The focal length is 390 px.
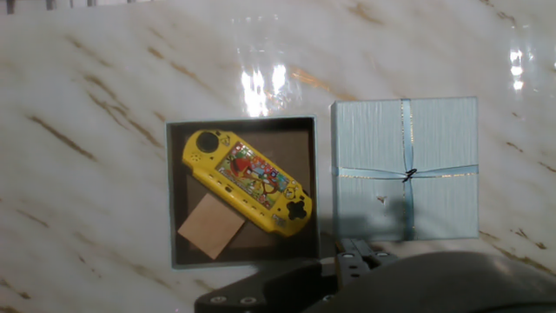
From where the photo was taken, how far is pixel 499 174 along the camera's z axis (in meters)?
0.452

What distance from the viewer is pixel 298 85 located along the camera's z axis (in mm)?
444

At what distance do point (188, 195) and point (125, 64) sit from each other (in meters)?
0.164

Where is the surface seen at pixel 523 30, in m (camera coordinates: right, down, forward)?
(0.272, -0.144, 0.447)

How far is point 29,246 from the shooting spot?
44.0 cm

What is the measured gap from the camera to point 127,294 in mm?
446

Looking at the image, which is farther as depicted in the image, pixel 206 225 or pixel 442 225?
pixel 442 225

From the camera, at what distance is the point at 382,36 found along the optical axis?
44.4 cm

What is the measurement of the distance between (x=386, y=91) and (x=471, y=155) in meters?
0.113

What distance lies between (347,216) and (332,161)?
65 mm

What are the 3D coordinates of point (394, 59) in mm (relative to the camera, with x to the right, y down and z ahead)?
(126, -111, 445)

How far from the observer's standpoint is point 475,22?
44.5 cm

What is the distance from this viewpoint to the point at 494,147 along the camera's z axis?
17.74 inches

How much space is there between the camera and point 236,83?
0.443 metres

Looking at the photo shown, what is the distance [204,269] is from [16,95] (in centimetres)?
28.8

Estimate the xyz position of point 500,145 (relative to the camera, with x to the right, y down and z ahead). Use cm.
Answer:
(24.8, -1.4, 45.1)

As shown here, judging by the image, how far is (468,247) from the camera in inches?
17.92

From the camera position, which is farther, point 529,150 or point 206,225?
point 529,150

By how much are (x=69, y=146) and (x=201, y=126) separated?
15.5cm

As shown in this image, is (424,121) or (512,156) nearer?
(424,121)

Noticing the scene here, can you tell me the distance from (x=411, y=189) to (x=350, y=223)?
0.074 m
